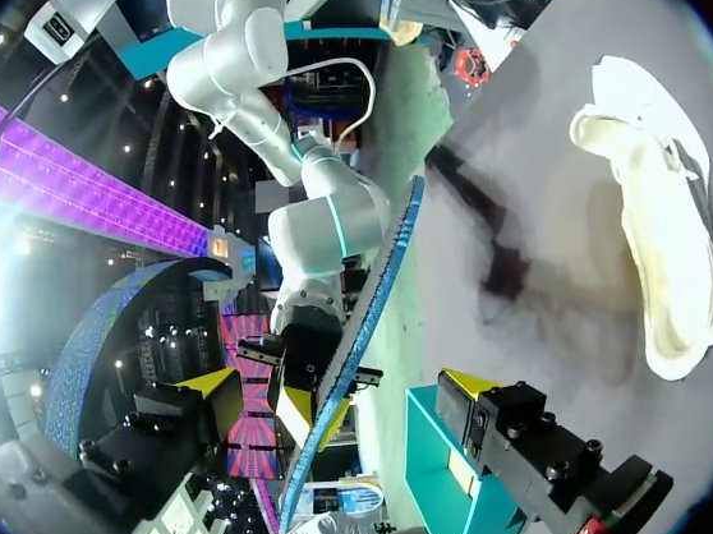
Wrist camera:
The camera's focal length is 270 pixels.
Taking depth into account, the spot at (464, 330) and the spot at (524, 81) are 0.541 m apart.
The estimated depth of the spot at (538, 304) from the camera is 0.349 m.
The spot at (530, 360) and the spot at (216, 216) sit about 7.536 m from each other.
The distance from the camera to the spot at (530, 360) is 0.359 m.
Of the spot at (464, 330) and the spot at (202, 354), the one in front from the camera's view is the spot at (464, 330).
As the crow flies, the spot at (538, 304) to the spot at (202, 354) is 7.213 m.
